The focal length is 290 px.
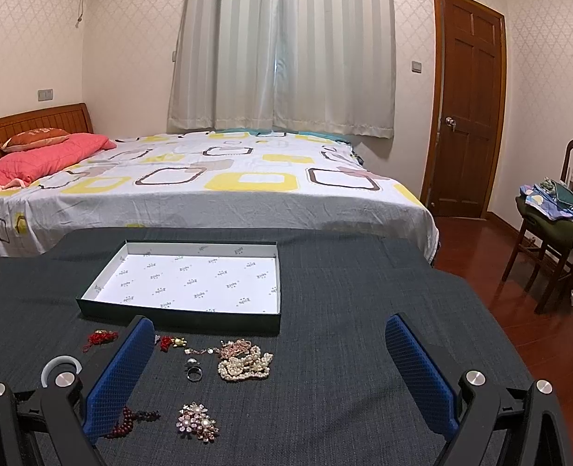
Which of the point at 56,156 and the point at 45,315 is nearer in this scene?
the point at 45,315

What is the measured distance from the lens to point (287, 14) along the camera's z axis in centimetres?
156.8

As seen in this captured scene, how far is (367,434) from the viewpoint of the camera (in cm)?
24.2

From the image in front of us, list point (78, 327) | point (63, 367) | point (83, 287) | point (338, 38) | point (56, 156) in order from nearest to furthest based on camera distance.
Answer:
point (63, 367) → point (78, 327) → point (83, 287) → point (56, 156) → point (338, 38)

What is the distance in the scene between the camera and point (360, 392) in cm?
29.5

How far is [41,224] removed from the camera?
0.713m

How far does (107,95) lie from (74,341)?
231.2 cm

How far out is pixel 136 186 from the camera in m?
0.788

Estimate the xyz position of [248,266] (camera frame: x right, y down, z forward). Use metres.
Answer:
(-0.072, 0.064, 0.533)

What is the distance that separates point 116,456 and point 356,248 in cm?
59.7

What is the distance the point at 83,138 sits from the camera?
1374 millimetres

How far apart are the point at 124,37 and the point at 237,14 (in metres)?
0.962

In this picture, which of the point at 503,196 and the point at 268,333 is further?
the point at 503,196

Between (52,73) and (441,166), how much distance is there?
3217 mm

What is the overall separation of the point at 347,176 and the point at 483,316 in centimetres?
63.9

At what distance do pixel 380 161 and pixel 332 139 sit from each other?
454mm

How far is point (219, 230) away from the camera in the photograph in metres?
0.696

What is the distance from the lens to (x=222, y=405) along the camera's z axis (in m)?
0.274

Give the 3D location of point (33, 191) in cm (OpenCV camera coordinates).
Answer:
(-99.3, -17.4, 78.4)

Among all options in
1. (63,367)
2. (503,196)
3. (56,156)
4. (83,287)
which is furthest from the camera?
(503,196)

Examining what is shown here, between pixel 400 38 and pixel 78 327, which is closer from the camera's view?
pixel 78 327

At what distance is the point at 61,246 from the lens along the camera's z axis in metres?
0.584

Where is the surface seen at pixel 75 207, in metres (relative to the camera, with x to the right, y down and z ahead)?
(-0.661, -0.085, 0.716)
